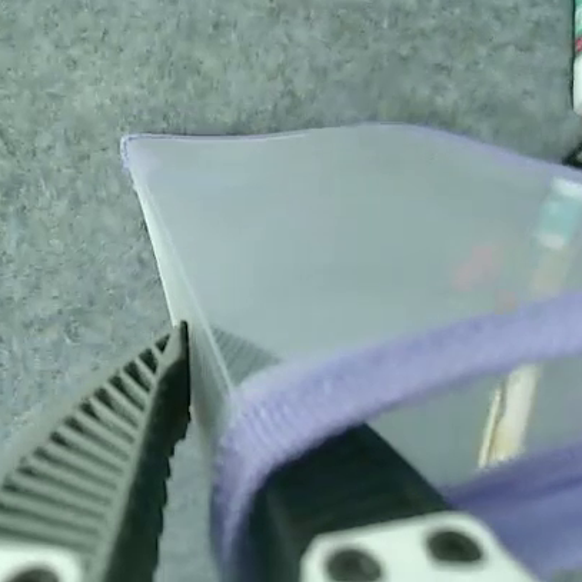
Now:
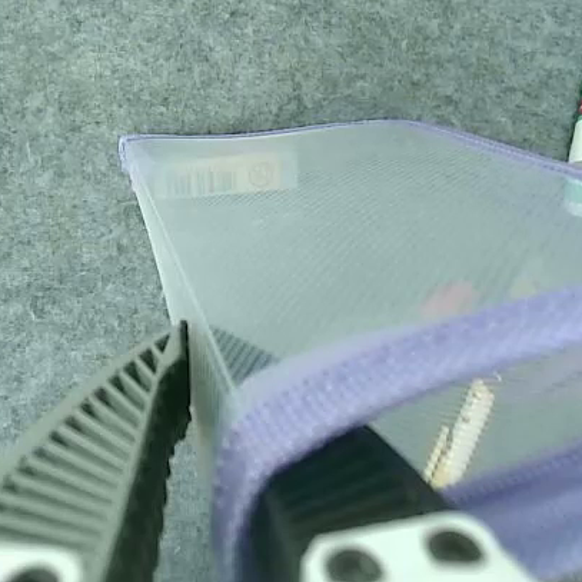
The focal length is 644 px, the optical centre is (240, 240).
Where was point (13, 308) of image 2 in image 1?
[48, 336]
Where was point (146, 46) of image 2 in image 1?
[140, 71]
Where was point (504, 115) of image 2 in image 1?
[499, 71]
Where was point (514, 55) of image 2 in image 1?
[497, 12]
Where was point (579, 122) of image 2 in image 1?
[577, 63]
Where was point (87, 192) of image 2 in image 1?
[105, 215]
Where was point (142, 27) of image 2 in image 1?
[133, 54]
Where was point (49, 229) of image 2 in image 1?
[73, 256]
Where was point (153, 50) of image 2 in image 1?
[147, 73]
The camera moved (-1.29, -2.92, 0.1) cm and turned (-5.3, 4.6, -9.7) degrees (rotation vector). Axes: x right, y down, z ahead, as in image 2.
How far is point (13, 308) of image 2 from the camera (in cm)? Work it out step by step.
In image 1: (48, 336)
Lens distortion: small
Corrected for the turn = (48, 336) rotated by (5.3, -4.6, 9.7) degrees = (-17, 239)
Shift in y = 239 - 308 = -69 px
Pixels from centre = 239 - 240 = -1 px
Depth = (focal length * move down - pixels from centre * move ahead) / shift = (644 * (-2.92) - (-1) * 0.1) / (-69) = (-1880.48 - (-0.1)) / (-69) = -1880.38 / (-69) = 27.3 cm
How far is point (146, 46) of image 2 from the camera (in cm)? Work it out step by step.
In image 1: (140, 71)
Lens distortion: small
Corrected for the turn = (140, 71) rotated by (5.3, -4.6, 9.7) degrees = (119, -17)
Shift in y = -17 - 46 = -63 px
Pixels from centre = -17 - 240 = -257 px
Depth = (focal length * move down - pixels from centre * move ahead) / shift = (644 * (-2.92) - (-257) * 0.1) / (-63) = (-1880.48 - (-25.7)) / (-63) = -1854.78 / (-63) = 29.4 cm
